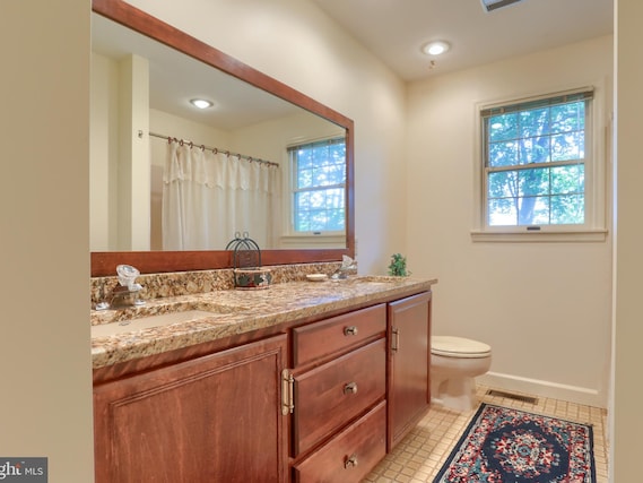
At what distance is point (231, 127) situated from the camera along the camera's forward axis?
5.67ft

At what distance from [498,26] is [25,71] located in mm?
2720

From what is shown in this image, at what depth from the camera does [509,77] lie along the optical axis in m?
2.76

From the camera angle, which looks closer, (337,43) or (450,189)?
(337,43)

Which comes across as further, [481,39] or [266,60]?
[481,39]

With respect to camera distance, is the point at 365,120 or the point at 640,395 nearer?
the point at 640,395

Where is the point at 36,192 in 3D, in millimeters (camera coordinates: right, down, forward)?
(-360, -61, 465)

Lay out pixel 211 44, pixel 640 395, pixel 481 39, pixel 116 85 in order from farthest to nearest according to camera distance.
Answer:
pixel 481 39, pixel 211 44, pixel 116 85, pixel 640 395

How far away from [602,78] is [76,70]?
10.2ft

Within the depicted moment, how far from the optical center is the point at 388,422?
168 centimetres

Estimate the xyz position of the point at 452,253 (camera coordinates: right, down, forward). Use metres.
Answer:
(1.11, 0.11, 3.00)

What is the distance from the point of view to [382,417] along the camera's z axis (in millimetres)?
1642

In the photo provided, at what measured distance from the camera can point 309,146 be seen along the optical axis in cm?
218

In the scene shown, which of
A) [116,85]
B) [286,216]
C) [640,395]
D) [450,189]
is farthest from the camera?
[450,189]

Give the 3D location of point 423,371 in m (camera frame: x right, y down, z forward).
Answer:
(0.58, 0.74, 2.04)

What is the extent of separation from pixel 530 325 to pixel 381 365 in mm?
1678

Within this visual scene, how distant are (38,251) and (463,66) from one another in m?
3.19

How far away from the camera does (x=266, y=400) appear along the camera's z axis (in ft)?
3.42

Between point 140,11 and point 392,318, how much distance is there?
161 cm

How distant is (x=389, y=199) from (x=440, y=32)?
123 centimetres

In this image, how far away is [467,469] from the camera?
177 cm

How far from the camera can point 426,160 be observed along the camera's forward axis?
10.3 ft

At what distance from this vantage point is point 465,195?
2927 mm
